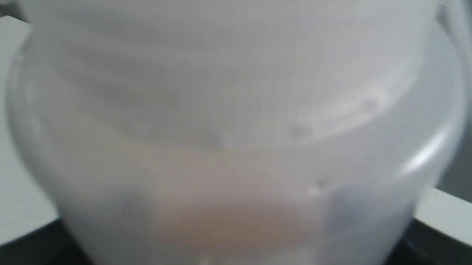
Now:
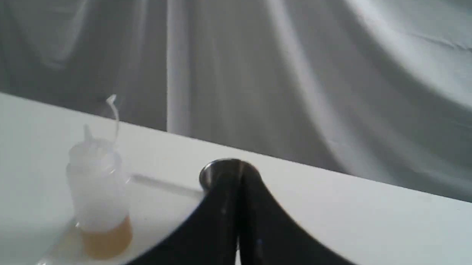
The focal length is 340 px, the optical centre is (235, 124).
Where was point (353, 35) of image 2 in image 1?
out of view
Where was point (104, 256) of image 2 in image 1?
out of view
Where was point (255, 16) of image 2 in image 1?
out of view
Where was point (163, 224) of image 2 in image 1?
out of view
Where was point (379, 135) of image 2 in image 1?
out of view
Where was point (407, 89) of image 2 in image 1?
out of view
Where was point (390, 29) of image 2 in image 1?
out of view
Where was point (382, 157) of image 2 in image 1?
out of view
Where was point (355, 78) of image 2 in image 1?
out of view
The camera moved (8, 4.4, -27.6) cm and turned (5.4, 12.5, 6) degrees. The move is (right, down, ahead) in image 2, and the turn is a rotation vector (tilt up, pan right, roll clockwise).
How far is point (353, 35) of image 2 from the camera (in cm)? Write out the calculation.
Match in image 1: out of view, so can't triangulate
Estimated depth ≈ 105.3 cm
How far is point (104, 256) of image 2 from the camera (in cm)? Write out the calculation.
Match in image 1: out of view, so can't triangulate
Estimated depth ≈ 49.6 cm
